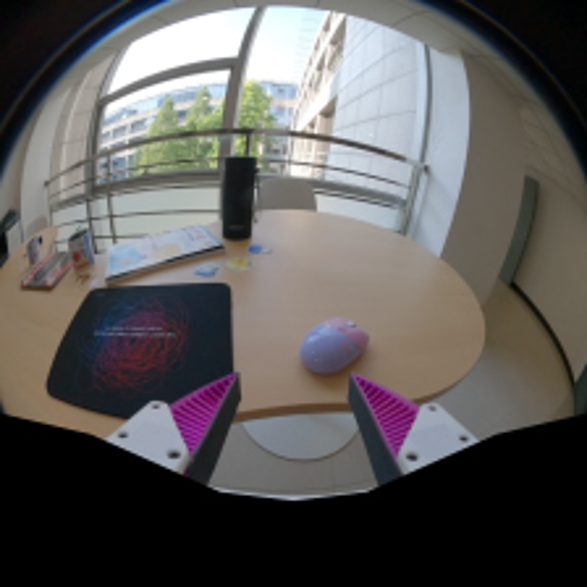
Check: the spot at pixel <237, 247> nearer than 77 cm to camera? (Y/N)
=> Y
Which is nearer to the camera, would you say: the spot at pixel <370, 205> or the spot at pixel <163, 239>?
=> the spot at pixel <163, 239>
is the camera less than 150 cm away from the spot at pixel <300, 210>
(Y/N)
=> Y
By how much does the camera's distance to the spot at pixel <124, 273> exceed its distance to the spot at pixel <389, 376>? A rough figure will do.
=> 10 cm
